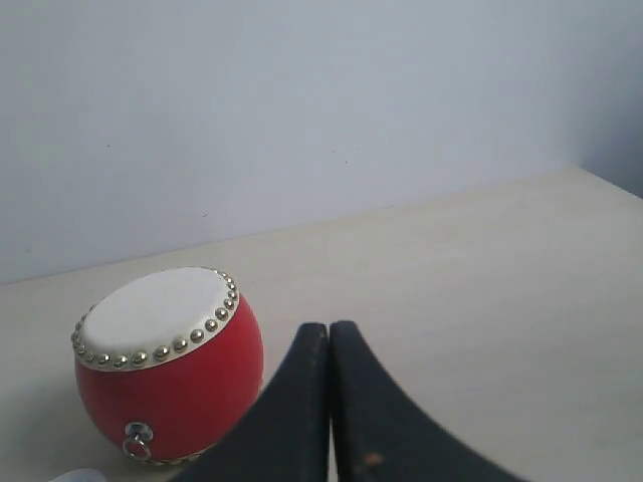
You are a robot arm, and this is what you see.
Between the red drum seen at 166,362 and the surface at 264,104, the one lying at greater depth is the surface at 264,104.
